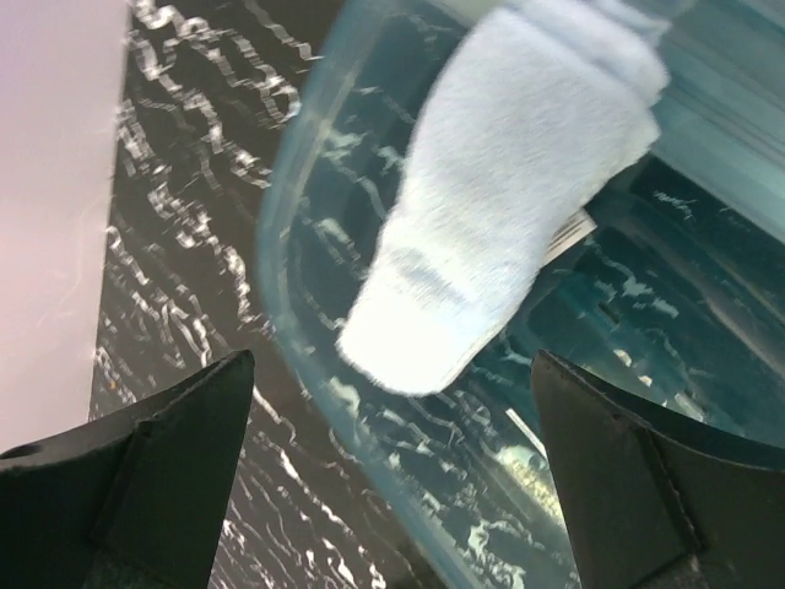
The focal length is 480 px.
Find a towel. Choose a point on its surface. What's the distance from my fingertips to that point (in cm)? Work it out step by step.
Where the fingertips would meet: at (391, 362), depth ~ 14.9 cm
Towel: at (535, 113), depth ~ 17.0 cm
Forward = object depth - fingertip depth = 17.0 - 14.9 = 2.1 cm
Right of the fingertips ~ 5.1 cm
Down from the fingertips ~ -8.6 cm
Straight-line distance = sqrt(forward**2 + right**2 + down**2) = sqrt(2.1**2 + 5.1**2 + (-8.6)**2) = 10.2 cm
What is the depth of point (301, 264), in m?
0.362
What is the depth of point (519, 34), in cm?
16.7
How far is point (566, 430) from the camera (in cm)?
12.1
